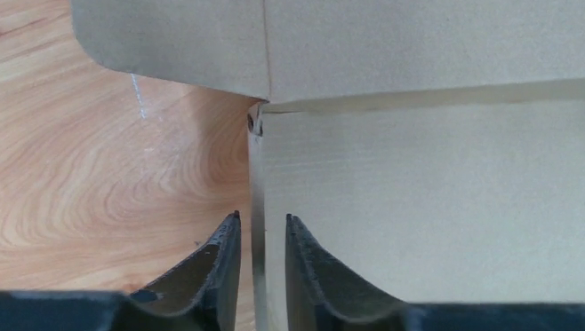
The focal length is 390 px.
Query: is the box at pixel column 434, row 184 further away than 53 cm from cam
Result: No.
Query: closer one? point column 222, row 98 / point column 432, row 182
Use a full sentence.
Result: Weighing point column 222, row 98 against point column 432, row 182 for camera distance, the nearer is point column 222, row 98.
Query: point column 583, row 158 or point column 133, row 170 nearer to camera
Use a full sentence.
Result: Between point column 133, row 170 and point column 583, row 158, the nearer to the camera turns out to be point column 133, row 170.
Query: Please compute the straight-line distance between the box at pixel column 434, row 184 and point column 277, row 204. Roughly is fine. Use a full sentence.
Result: The estimated distance from point column 277, row 204 to the box at pixel column 434, row 184 is 8 cm.
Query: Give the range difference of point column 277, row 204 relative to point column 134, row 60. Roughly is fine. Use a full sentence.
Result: Relative to the camera, point column 277, row 204 is deeper than point column 134, row 60 by 7 cm.
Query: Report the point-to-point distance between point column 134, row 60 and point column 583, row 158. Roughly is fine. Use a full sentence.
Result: The distance from point column 134, row 60 to point column 583, row 158 is 24 cm.
